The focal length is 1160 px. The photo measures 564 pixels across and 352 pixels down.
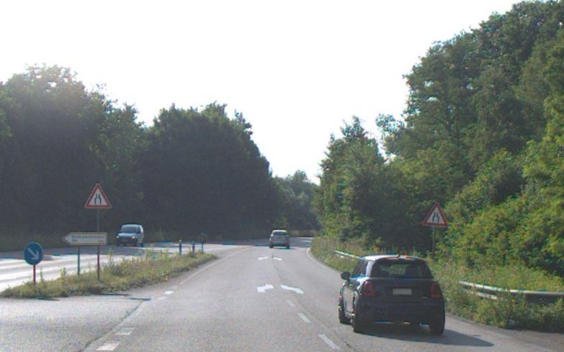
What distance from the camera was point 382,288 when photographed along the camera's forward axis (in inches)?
831

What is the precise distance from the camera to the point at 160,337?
62.2 feet

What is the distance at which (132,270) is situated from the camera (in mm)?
42418

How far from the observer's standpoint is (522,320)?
24.7 m

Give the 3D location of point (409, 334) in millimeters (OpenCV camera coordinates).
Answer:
(2357, 2806, 21495)

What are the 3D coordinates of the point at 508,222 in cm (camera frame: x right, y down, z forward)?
(1116, 217, 5753)

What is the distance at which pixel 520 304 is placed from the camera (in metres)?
25.1

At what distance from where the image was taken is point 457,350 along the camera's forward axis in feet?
60.3

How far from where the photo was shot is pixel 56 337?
18744mm

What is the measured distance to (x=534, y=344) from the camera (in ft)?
65.6

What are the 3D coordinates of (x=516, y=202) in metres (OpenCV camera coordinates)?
(11.78, 1.28, 58.89)

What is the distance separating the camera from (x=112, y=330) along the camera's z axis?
20531 millimetres

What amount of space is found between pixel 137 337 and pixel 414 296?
524 cm
